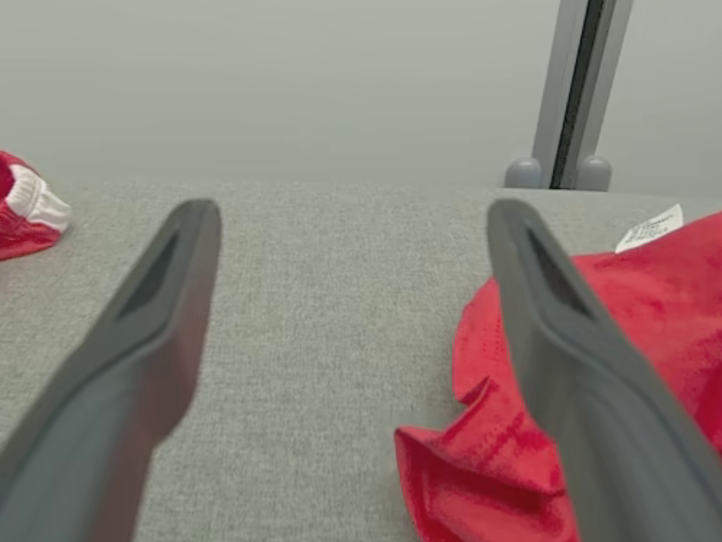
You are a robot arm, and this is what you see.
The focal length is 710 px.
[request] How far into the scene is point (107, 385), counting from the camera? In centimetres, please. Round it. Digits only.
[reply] 8
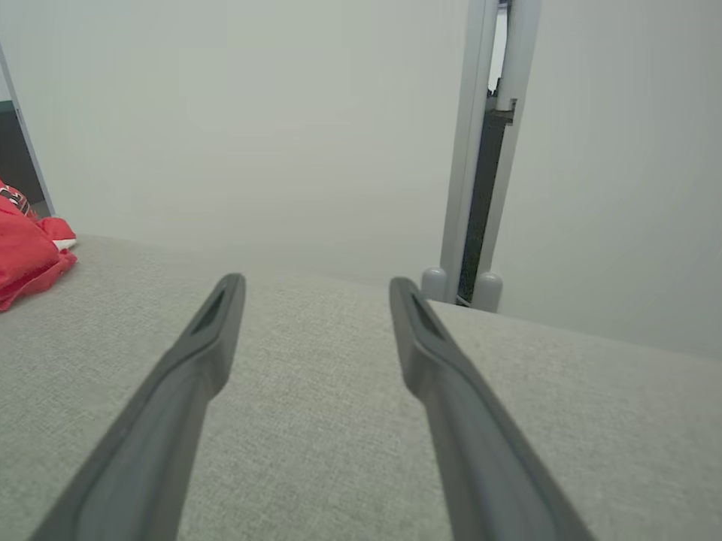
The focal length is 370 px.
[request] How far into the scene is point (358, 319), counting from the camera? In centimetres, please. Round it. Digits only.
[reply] 29
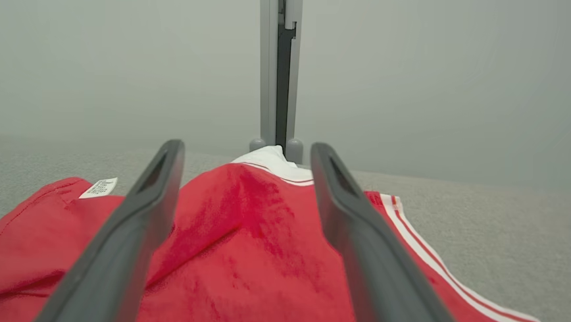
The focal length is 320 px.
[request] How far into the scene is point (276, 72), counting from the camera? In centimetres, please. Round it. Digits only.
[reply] 69
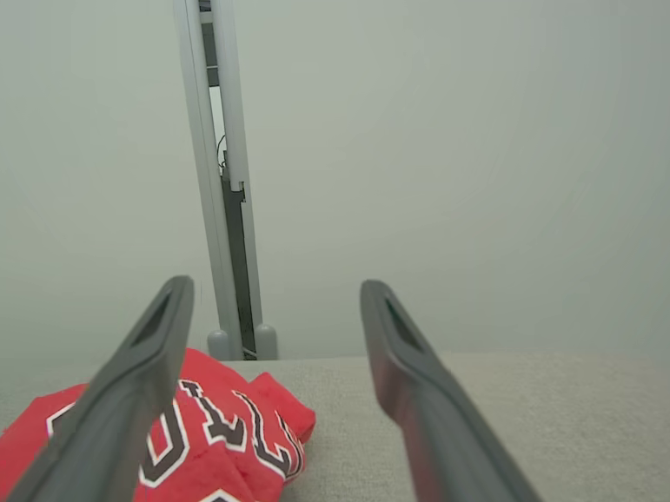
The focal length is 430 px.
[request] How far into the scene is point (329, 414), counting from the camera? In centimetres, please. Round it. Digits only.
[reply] 33
